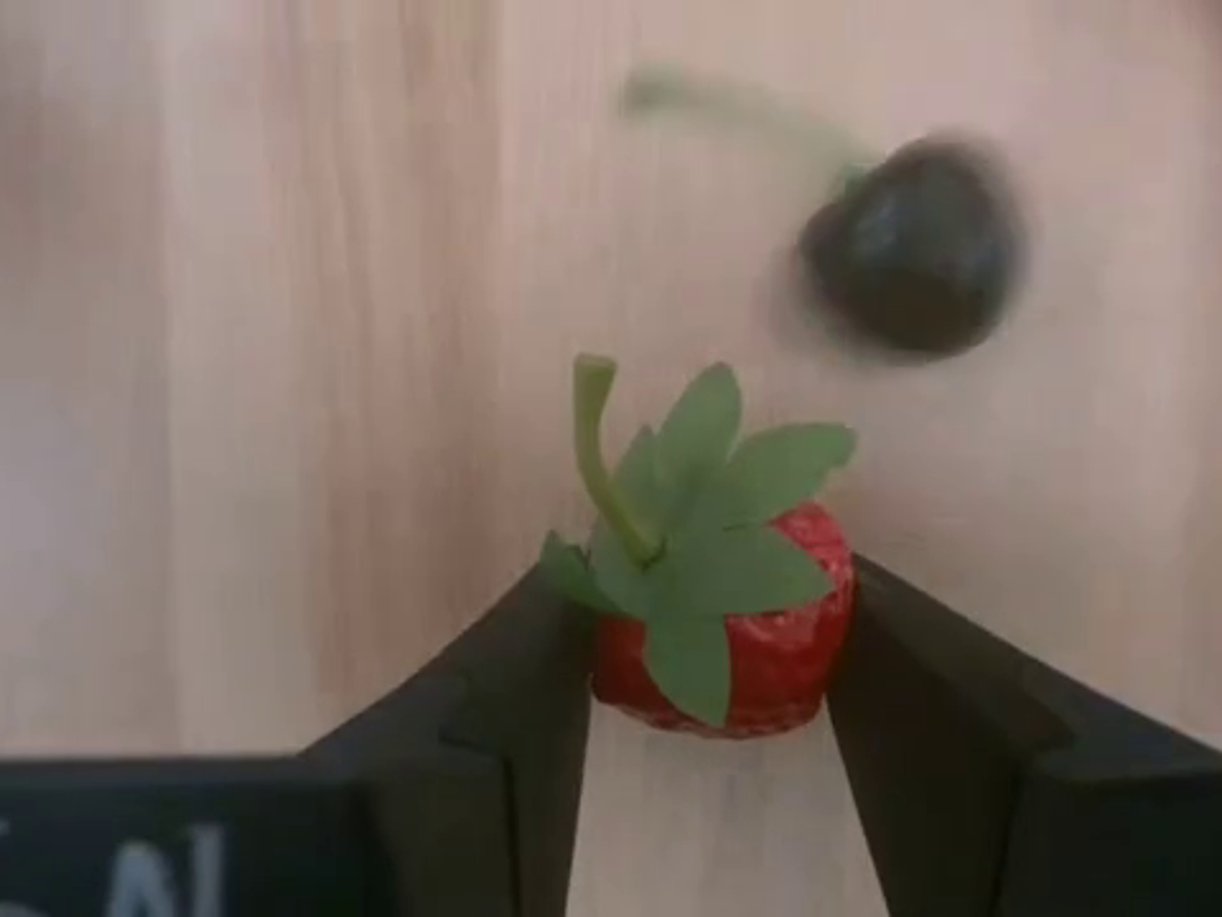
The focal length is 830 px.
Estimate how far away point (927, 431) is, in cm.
11.2
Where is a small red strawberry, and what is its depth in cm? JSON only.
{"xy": [711, 574], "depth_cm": 9.0}
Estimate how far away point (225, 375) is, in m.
0.12
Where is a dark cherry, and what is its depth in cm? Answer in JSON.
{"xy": [910, 243], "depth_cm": 9.2}
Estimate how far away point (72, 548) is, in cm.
12.0
